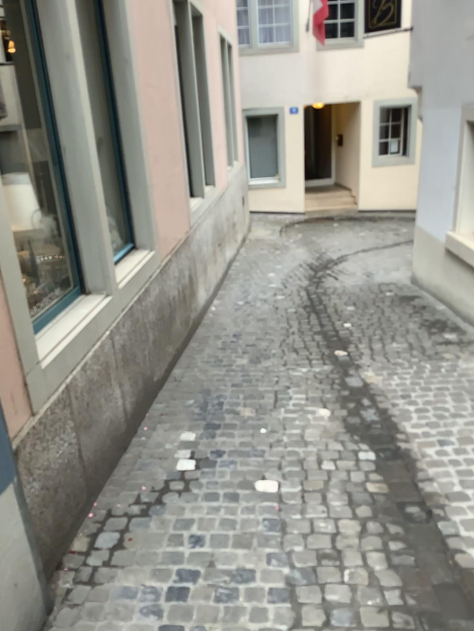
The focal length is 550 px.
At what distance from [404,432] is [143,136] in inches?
105

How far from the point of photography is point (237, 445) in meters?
3.14

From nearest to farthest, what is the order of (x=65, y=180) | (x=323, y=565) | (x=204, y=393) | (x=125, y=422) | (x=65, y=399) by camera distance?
(x=323, y=565), (x=65, y=399), (x=65, y=180), (x=125, y=422), (x=204, y=393)

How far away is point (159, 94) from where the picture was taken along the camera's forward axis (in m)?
4.34

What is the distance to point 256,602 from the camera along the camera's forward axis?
1.99m

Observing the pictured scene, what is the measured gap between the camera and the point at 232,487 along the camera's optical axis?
272cm

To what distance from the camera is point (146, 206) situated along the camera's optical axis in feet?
13.0

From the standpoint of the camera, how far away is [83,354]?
2593mm

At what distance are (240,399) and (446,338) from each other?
1.94 metres

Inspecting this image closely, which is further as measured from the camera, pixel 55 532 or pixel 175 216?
pixel 175 216

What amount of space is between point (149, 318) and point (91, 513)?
58.5 inches

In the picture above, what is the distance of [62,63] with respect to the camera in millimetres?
2647

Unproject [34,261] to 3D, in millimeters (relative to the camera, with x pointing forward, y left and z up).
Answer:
(2782, 1037, 280)

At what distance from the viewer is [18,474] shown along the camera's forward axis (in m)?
1.87

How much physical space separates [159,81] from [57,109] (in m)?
1.85

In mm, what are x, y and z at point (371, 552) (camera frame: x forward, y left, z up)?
(2232, -545, -968)

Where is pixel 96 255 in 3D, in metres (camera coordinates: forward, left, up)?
(3.02, 0.78, 0.33)

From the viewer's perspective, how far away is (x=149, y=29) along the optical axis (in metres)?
4.03

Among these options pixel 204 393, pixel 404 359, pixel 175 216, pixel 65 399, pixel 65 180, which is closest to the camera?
pixel 65 399

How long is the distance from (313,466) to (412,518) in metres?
0.60

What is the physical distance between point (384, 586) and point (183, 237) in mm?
3441

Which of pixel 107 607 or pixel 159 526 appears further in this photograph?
pixel 159 526

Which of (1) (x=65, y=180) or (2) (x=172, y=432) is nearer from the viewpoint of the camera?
(1) (x=65, y=180)
